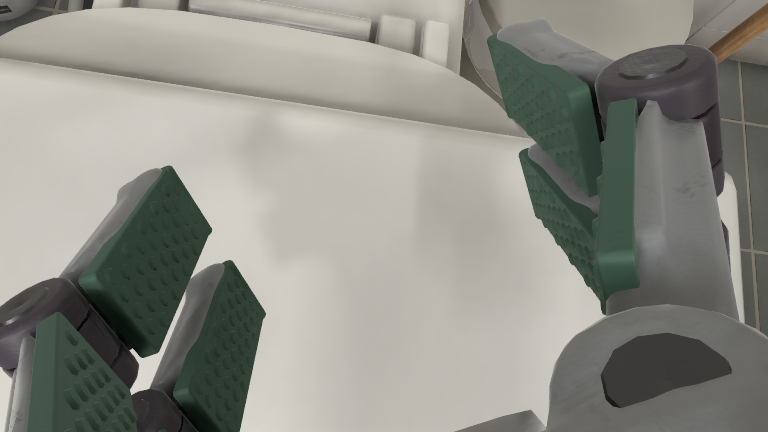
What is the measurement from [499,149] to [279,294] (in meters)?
0.13

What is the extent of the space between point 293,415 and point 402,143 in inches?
5.32

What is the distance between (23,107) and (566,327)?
271mm

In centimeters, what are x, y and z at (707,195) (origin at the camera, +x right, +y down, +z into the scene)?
(3.6, -0.2, 6.0)

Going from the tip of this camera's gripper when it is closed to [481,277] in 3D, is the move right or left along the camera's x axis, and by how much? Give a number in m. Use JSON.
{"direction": "right", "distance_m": 0.051}

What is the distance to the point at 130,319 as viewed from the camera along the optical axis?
0.321 feet

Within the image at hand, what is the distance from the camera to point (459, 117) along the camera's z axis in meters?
0.32

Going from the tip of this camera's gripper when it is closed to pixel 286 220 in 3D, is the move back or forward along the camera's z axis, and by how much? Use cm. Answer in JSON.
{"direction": "forward", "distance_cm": 12.3}

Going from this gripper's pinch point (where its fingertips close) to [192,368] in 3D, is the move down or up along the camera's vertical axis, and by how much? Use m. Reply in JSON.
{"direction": "down", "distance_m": 0.032}

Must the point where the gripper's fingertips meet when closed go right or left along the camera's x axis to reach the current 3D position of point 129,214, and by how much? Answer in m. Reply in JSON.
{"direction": "left", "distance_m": 0.048}

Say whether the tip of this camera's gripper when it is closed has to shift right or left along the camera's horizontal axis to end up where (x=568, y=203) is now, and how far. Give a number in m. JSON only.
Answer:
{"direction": "right", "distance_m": 0.042}

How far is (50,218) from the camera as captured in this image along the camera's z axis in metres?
0.24

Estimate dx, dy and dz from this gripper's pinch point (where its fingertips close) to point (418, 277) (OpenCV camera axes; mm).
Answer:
(20, 29, 125)

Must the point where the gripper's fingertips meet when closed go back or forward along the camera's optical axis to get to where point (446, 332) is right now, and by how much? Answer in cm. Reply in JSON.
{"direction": "forward", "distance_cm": 12.1}

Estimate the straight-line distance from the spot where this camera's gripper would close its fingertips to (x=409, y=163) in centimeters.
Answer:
14.1

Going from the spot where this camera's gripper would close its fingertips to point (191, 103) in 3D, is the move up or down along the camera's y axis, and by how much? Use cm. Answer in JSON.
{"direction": "up", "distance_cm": 5.3}

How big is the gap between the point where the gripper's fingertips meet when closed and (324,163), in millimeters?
137

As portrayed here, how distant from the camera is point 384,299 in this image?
0.25 meters

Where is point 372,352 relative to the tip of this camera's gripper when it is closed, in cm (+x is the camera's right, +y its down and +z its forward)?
(-0.1, 6.2, 11.4)

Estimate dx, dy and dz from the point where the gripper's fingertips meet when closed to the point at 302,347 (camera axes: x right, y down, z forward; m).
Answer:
(-0.031, 0.059, 0.111)
